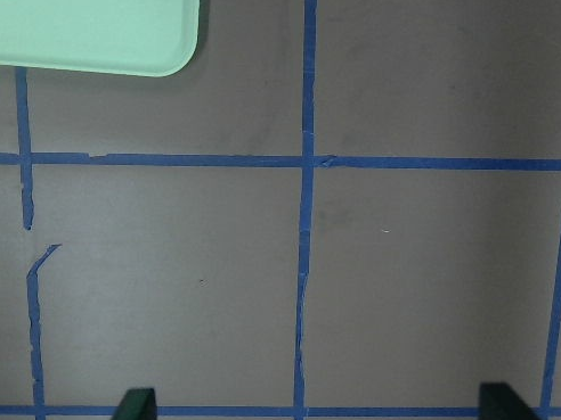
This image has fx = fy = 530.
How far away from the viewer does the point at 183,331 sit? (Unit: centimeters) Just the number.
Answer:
48.3
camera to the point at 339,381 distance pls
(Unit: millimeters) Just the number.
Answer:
497
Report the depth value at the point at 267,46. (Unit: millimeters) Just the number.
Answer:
442
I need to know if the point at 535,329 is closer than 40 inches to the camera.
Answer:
yep
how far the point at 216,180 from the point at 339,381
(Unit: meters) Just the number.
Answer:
0.220
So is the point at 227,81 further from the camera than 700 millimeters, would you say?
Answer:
nope
